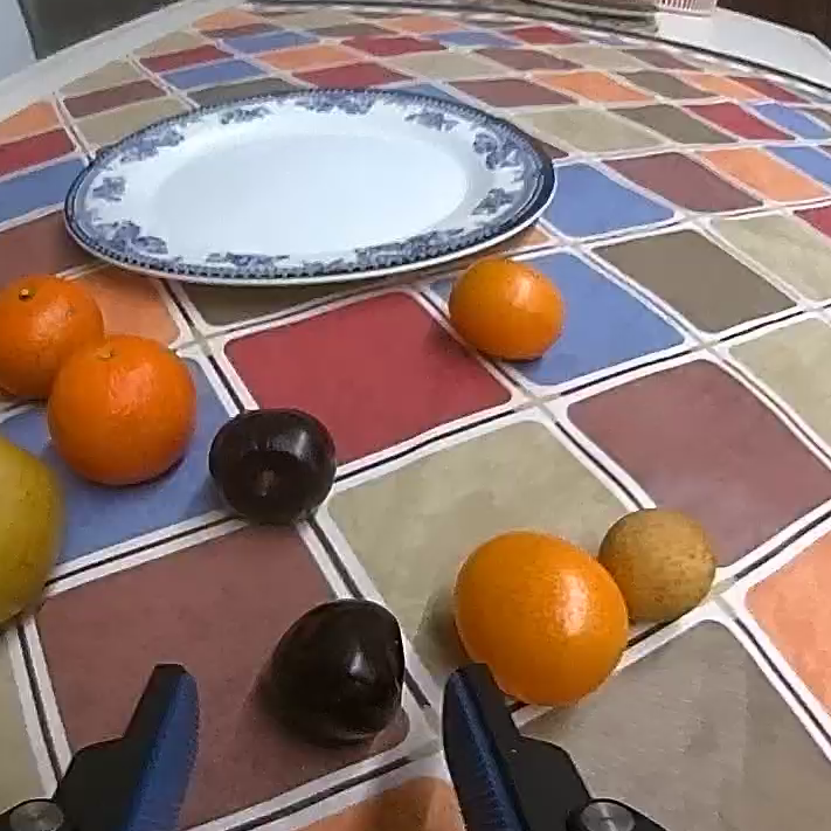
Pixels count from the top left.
The vertical direction in the picture that takes the plate at pixel [298, 188] to the small dark plum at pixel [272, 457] is down.
Pushing the plate at pixel [298, 188] to the small dark plum moves it, in depth from the camera, closer
Horizontal centring requires the small dark plum to move toward the right.
